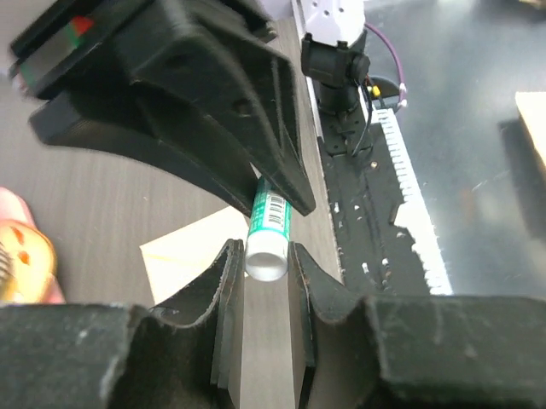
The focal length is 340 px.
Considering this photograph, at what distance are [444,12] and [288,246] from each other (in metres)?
0.674

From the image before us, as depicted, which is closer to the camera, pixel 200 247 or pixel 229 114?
pixel 229 114

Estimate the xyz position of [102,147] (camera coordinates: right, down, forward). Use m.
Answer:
(-0.058, -0.020, 0.113)

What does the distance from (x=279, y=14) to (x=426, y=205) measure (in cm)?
49.8

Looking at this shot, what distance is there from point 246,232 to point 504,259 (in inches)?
13.26

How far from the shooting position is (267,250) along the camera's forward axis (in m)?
0.129

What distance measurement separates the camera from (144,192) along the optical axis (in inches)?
21.25

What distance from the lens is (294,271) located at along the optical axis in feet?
0.392

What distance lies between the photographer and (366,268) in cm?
43.7

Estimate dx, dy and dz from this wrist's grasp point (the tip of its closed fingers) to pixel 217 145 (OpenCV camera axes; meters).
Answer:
(-0.023, -0.047, 0.007)

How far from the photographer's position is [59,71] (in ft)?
0.297

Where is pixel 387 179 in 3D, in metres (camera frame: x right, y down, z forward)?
(0.165, -0.039, 0.484)

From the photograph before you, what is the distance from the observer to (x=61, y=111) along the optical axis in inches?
3.78

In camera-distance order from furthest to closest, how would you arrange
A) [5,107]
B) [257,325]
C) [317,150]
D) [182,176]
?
[5,107]
[317,150]
[257,325]
[182,176]

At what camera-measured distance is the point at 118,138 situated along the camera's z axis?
0.112m

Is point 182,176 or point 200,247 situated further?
point 200,247

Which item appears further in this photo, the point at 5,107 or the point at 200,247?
the point at 5,107

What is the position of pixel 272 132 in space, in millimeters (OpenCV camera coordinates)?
(0, -30, 135)

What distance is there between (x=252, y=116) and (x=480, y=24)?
66.2 centimetres

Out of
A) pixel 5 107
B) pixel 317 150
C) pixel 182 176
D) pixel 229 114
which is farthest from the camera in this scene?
pixel 5 107

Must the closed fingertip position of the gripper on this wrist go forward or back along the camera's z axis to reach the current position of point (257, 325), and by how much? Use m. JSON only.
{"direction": "forward", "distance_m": 0.279}

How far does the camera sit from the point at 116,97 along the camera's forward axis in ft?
0.362

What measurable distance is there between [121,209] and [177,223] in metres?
0.103

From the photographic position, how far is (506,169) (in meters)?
0.464

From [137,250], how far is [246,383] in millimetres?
245

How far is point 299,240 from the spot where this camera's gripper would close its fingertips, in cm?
32.2

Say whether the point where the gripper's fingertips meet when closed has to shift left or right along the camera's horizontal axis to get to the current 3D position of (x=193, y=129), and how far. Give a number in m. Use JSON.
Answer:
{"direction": "left", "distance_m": 0.031}
